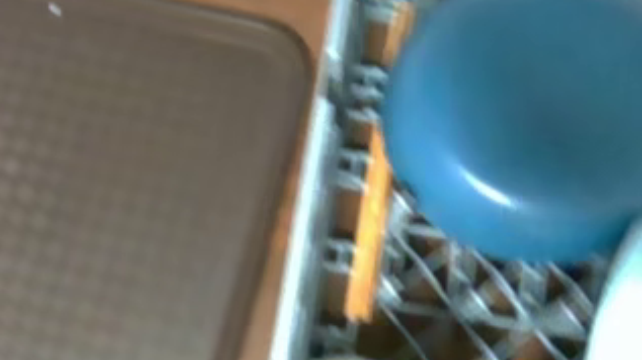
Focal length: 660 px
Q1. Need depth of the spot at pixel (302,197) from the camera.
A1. ~38.5 cm

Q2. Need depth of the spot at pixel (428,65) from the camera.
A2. ~40.1 cm

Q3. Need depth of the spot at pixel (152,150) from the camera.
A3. ~49.8 cm

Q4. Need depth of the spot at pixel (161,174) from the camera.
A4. ~49.3 cm

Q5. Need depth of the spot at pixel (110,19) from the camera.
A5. ~52.9 cm

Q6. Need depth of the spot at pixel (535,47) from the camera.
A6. ~39.5 cm

